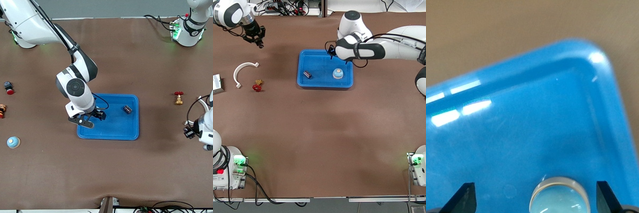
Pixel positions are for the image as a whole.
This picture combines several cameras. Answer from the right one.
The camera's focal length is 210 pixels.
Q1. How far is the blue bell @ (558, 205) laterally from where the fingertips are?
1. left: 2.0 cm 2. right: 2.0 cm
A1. 2

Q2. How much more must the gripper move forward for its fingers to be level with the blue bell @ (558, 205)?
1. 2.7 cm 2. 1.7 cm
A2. 1

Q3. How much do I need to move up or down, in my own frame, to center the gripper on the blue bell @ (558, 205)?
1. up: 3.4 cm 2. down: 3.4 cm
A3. 2

